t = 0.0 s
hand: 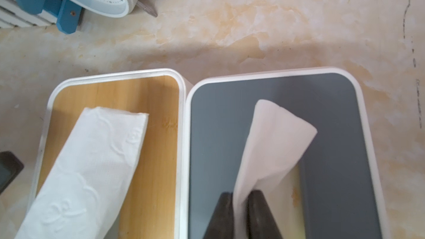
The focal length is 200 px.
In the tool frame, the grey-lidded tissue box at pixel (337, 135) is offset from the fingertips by 61 millimetres right, 10 millimetres up and 40 millimetres forward.
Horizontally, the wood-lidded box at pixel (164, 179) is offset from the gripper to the left.
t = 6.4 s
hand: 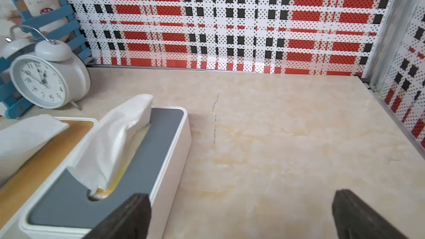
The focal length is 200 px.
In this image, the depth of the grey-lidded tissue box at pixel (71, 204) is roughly 201 millimetres.
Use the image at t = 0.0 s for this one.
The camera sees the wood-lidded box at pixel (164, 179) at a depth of 137 millimetres.
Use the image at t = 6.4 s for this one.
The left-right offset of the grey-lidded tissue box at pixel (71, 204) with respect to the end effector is 171 millimetres left.
